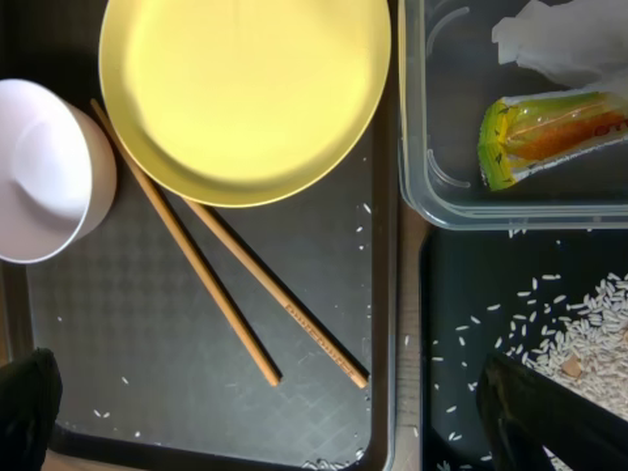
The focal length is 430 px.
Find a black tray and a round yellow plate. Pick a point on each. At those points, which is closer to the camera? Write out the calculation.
Black tray: at (140, 329), depth ≈ 32.2 cm
Round yellow plate: at (242, 79), depth ≈ 27.6 cm
Compare the depths: 27.6 < 32.2
Closer: round yellow plate
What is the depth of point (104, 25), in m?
0.27
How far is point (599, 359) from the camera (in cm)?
24.2
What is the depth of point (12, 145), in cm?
31.9
